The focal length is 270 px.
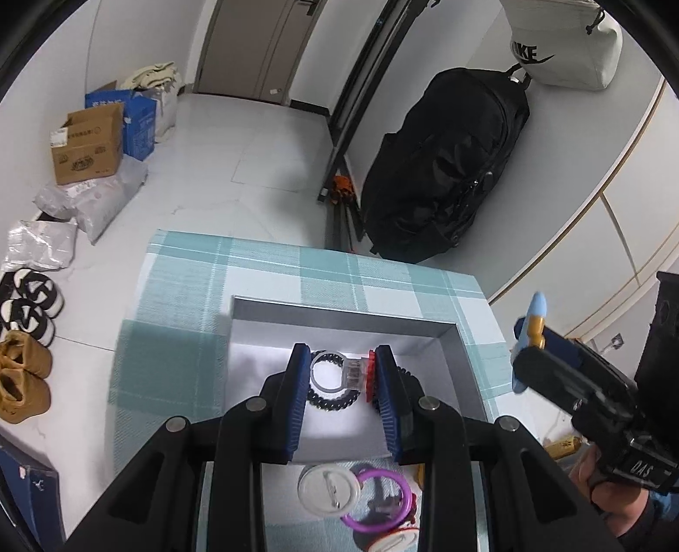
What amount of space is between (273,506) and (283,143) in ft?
5.321

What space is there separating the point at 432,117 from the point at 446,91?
0.064 m

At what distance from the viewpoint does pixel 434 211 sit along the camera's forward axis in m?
0.464

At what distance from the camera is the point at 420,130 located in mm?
446

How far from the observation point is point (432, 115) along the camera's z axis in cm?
41.6

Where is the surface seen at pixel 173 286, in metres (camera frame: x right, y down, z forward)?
(-0.145, 0.008, 0.203)

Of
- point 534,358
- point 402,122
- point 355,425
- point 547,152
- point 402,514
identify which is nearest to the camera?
point 534,358

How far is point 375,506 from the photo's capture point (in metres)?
0.144

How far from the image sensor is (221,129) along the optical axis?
131.8 cm

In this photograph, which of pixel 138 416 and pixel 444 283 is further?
pixel 444 283

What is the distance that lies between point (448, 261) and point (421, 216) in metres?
0.152

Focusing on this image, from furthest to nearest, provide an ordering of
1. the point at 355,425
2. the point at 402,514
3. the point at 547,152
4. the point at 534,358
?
the point at 547,152
the point at 355,425
the point at 402,514
the point at 534,358

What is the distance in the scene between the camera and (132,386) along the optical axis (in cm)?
13.7

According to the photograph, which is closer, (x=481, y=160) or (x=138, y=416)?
(x=138, y=416)

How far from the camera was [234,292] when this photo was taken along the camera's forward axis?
22.6 centimetres

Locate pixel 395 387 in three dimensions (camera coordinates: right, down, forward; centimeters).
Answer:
(1.9, 3.8, 8.4)

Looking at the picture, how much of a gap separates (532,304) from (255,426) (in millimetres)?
137

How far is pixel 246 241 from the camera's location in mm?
271

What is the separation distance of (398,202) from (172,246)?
15.93 inches

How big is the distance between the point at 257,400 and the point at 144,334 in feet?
0.507

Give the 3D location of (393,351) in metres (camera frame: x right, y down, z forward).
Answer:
(0.049, 0.068, 0.234)

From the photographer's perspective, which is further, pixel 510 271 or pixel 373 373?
pixel 510 271

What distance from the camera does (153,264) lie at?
207 mm
